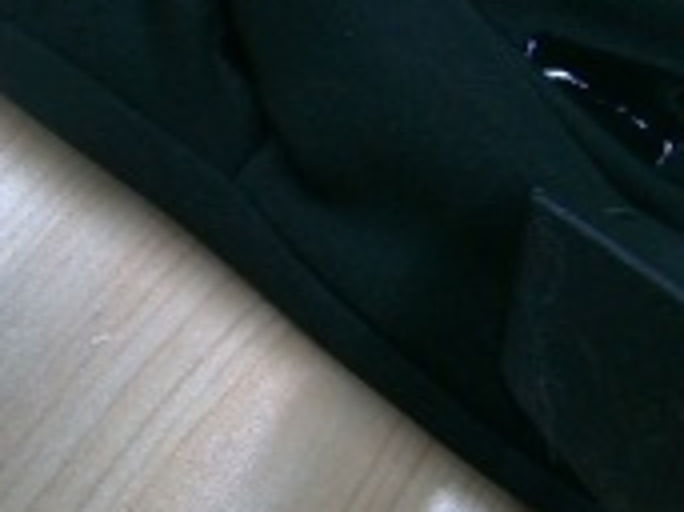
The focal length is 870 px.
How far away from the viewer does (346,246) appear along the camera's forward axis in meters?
0.108

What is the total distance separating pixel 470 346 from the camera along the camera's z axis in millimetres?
107

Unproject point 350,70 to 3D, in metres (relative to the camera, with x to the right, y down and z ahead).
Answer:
(0.000, -0.023, 0.110)

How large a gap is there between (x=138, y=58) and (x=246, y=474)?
55mm

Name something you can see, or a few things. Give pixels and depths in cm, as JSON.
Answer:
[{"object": "glove", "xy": [434, 38], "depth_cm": 11.5}]

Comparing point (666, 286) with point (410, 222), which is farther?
point (410, 222)

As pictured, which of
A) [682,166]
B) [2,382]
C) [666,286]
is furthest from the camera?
[682,166]

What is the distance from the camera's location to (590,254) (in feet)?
0.290

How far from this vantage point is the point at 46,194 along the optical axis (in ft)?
0.375

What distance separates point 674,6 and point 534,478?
0.073 meters

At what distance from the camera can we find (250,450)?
111 millimetres

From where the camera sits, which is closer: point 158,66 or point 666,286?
point 666,286

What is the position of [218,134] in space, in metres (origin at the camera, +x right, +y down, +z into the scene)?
(-0.016, -0.015, 0.108)

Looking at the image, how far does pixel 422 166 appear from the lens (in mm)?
107

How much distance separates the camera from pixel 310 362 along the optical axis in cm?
11.7

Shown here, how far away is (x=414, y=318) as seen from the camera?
107 mm
